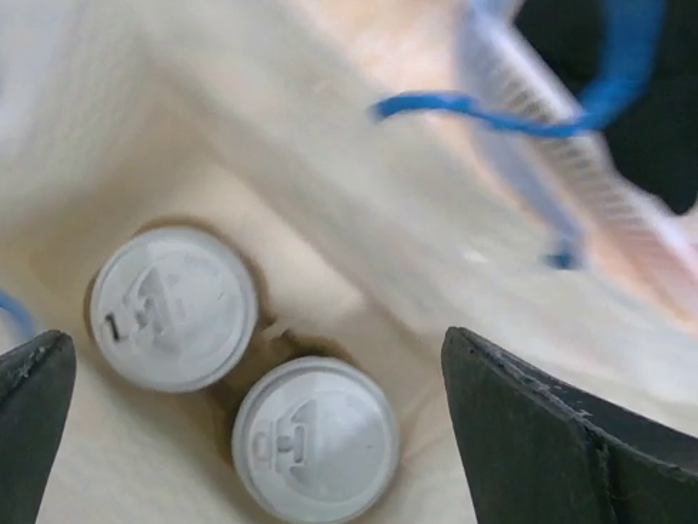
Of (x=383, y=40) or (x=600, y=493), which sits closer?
(x=600, y=493)

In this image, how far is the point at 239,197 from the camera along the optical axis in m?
0.45

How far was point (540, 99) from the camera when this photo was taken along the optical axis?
40.0 cm

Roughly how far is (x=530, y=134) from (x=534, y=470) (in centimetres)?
42.0

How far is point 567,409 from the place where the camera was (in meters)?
0.10

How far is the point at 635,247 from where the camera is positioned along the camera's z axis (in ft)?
1.61

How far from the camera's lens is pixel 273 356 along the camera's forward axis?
0.43 meters

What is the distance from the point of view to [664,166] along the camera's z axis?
37.6cm

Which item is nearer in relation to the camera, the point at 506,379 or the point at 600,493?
the point at 600,493

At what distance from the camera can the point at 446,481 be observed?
1.098 ft

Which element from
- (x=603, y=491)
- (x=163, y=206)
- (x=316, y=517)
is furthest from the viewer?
(x=163, y=206)

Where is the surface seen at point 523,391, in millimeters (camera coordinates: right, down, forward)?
(28, 21, 106)

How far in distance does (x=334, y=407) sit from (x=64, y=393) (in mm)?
213

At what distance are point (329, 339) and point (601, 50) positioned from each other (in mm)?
264

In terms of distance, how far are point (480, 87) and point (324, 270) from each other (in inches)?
7.66

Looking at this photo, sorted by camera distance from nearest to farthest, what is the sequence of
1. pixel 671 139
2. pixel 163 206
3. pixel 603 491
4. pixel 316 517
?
pixel 603 491 < pixel 316 517 < pixel 671 139 < pixel 163 206

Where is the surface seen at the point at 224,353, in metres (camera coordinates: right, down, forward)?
(-0.068, 0.049, 0.329)

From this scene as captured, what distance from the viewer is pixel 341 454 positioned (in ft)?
1.09

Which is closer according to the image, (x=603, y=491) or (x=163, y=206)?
(x=603, y=491)

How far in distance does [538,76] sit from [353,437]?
24.8 centimetres

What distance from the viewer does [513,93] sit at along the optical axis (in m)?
0.46

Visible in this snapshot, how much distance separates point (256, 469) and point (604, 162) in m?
0.28

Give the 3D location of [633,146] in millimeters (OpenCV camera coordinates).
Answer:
(164, -67, 379)
